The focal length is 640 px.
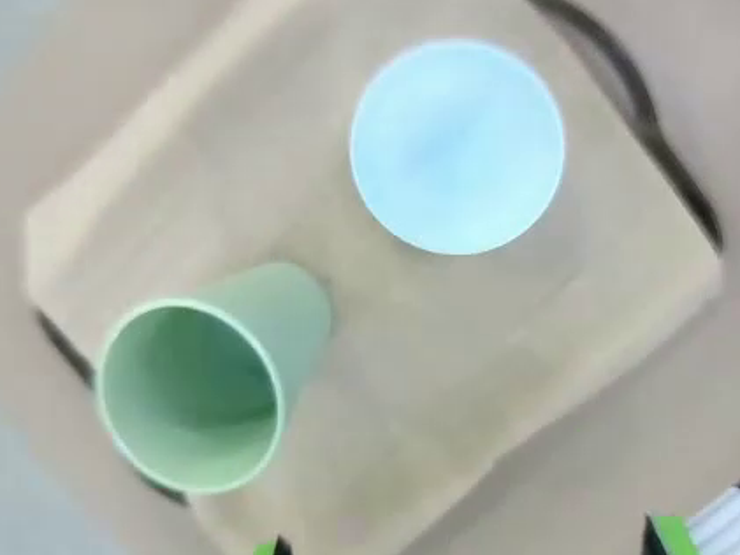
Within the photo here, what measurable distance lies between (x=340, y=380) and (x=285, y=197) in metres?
0.124

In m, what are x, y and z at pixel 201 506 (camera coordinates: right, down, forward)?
(-0.122, 0.160, 0.424)

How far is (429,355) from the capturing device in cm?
40.7

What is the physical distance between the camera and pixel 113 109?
41.1 centimetres

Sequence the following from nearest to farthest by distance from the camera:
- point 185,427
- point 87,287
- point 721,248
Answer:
point 185,427 < point 721,248 < point 87,287

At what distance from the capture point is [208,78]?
0.383 meters

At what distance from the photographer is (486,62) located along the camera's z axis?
0.324 m

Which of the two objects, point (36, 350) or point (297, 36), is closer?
point (297, 36)

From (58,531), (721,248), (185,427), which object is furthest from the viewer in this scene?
(58,531)

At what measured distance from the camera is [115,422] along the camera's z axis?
0.887 feet

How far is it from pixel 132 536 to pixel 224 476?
27.1 cm

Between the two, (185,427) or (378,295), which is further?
(378,295)

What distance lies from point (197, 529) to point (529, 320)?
301mm

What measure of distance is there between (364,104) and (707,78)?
22.1 centimetres

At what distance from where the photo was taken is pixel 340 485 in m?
0.430

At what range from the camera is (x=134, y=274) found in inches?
16.41

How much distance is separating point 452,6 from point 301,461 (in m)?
0.314

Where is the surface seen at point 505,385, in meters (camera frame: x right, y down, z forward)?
(0.087, 0.069, 0.399)

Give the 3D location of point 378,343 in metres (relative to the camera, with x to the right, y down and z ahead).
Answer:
(0.005, 0.042, 0.410)

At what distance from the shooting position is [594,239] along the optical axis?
0.378 m

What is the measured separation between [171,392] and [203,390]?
3.2 cm

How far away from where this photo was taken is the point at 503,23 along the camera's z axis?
356 mm

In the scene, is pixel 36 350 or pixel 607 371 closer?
pixel 607 371
